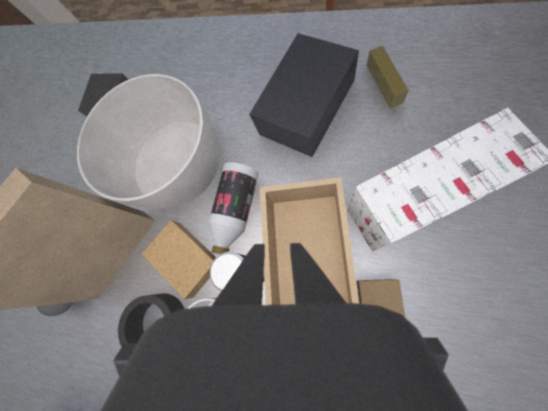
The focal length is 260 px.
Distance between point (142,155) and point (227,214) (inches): 11.1
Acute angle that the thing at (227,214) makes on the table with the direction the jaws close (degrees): 76
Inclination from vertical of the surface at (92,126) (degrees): 1
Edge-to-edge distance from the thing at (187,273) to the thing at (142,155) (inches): 1.0
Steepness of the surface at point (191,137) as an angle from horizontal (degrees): 0
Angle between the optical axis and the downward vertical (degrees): 18
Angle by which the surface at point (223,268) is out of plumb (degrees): 90
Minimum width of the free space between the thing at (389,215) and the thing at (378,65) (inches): 5.3
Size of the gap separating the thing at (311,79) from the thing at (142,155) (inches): 2.8
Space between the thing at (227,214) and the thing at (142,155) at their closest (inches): 0.8
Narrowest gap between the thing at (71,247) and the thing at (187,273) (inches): 1.7
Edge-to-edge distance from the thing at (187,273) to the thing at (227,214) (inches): 0.3
